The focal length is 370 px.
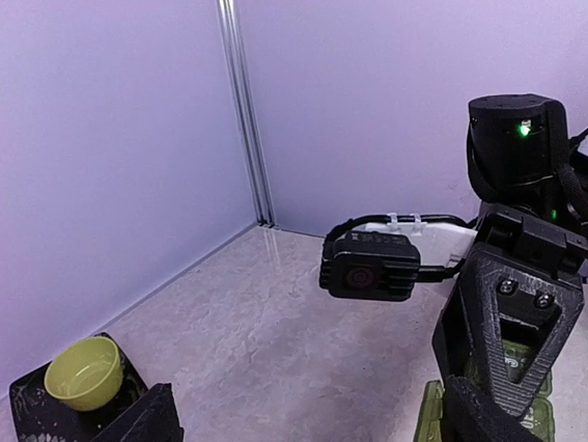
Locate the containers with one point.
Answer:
(429, 439)

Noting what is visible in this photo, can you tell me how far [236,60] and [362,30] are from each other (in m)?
0.296

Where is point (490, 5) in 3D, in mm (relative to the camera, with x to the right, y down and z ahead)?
(297, -330, 436)

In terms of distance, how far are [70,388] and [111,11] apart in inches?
23.24

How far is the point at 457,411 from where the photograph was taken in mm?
80

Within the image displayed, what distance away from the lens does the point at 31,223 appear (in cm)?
46.2

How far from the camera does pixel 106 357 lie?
42.9cm

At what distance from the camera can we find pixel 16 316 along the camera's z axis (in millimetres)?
445

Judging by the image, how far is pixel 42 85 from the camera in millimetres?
441

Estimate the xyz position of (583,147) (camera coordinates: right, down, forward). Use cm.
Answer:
(23.2, -5.9, 22.6)

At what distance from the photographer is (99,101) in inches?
20.78

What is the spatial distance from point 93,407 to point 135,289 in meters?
0.298

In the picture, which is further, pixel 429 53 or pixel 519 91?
pixel 429 53

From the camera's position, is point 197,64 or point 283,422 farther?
point 197,64

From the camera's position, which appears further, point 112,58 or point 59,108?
point 112,58

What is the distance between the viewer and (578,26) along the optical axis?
366mm

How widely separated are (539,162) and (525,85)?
36.0cm

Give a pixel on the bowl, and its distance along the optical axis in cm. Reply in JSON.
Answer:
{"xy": [82, 371], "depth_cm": 41.5}

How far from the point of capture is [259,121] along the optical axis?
80.8 cm
